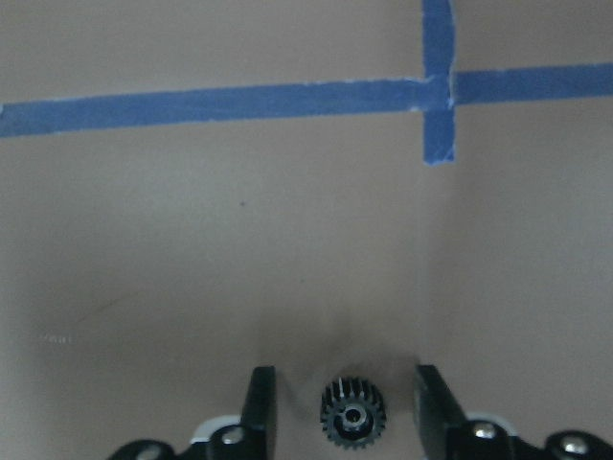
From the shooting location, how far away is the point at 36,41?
13.5cm

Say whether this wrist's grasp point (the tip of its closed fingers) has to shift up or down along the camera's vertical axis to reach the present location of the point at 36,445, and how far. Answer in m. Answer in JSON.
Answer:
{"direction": "down", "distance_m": 0.020}

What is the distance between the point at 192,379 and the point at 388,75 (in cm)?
12.1

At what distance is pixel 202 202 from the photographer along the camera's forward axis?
14.3 centimetres

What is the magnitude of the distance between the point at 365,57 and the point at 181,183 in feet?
0.229

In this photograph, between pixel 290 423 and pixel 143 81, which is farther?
pixel 290 423

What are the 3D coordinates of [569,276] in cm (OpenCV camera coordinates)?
(8.7, 1.6, 14.8)

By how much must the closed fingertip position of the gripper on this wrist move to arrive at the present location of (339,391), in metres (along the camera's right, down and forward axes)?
(-0.002, -0.003, -0.010)

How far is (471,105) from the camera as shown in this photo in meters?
0.138

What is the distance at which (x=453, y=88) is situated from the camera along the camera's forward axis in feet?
0.449

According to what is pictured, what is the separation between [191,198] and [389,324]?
78 millimetres

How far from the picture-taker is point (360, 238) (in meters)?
0.146

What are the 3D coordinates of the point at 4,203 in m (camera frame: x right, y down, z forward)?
(-0.100, -0.008, 0.144)

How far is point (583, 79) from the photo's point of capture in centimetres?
13.7

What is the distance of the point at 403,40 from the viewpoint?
0.135 meters

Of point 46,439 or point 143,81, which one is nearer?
point 143,81

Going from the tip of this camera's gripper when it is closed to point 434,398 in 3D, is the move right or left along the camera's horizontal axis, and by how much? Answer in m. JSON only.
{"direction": "right", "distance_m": 0.025}

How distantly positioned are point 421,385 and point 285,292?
0.176 ft

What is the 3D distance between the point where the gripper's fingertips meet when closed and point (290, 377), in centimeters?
2.1

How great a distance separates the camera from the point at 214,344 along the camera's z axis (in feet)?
0.499

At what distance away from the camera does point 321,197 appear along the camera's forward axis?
0.470 ft

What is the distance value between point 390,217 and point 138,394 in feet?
0.351

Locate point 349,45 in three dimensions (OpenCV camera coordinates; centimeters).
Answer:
(1.2, -5.6, 13.5)

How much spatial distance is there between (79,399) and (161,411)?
29 millimetres
